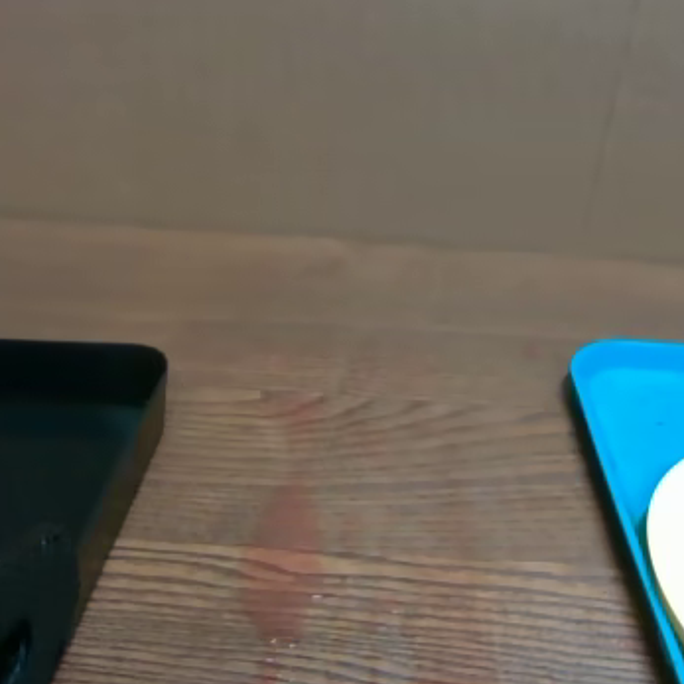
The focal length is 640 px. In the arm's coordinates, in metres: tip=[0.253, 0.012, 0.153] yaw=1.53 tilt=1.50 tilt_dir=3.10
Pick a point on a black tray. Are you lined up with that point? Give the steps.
Black tray: pixel (2, 430)
Spot straight below the gripper: below the image
Gap right in the image ≈ -0.203 m
Gap up in the image ≈ 0.211 m
Image right, in the arm's axes = (cos(yaw), sin(yaw)) = (cos(1.53), sin(1.53)) = (0.041, 0.999)
Image up, in the arm's axes = (-sin(yaw), cos(yaw)) = (-0.999, 0.041)
Move = gap right × image right + gap up × image up = -0.203 × (0.041, 0.999) + 0.211 × (-0.999, 0.041) = (-0.219, -0.194) m
Target = tip + move = (0.253, 0.012) + (-0.219, -0.194) = (0.034, -0.182) m
Distance to move = √((-0.219)² + (-0.194)²) = 0.293 m
Lined up (within 0.02 m)? 0.293 ≥ 0.02, so no
